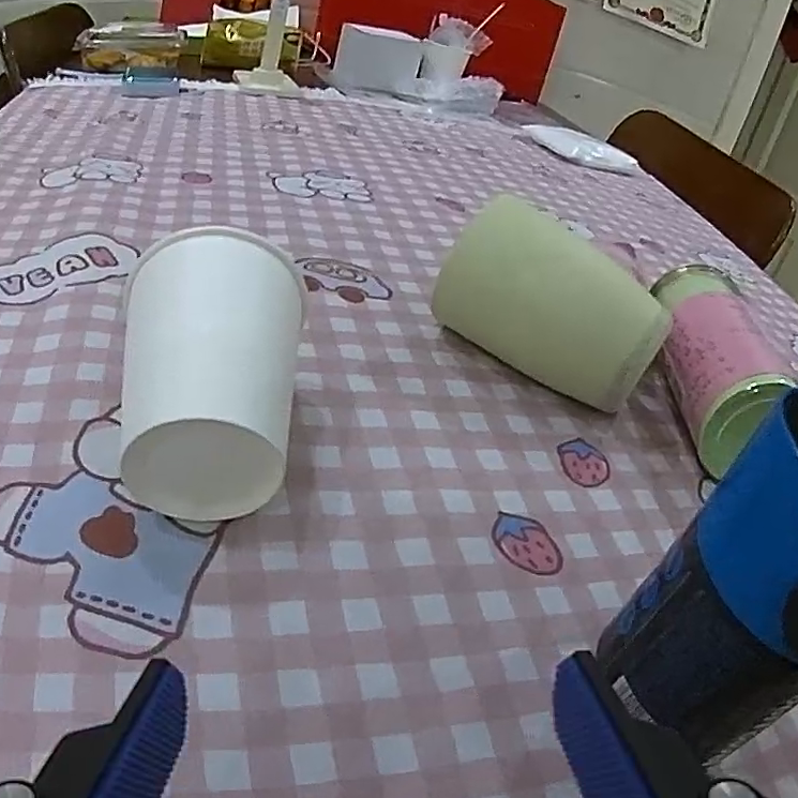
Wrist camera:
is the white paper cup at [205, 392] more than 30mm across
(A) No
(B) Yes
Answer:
(B) Yes
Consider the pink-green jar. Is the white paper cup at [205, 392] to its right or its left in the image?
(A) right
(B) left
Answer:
(B) left
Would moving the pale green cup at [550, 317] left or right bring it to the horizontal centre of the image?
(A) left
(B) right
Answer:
(A) left
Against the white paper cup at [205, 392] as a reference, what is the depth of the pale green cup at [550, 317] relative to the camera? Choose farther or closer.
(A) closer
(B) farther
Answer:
(B) farther
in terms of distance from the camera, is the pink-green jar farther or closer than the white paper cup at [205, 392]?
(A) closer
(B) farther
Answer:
(B) farther
